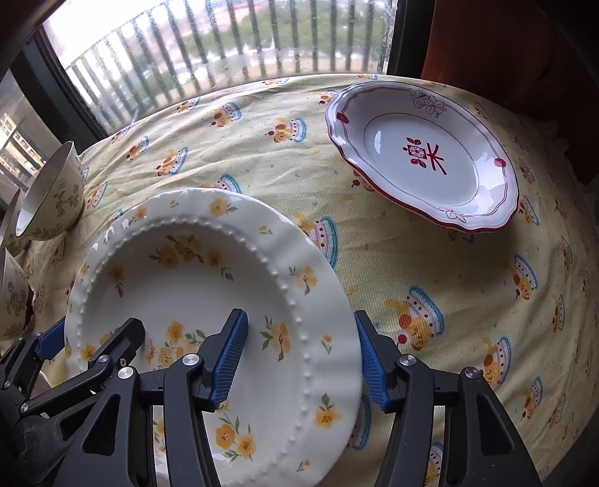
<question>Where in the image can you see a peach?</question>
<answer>Peach not visible</answer>
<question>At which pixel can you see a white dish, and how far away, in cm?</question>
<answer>[423, 157], 16.3 cm</answer>
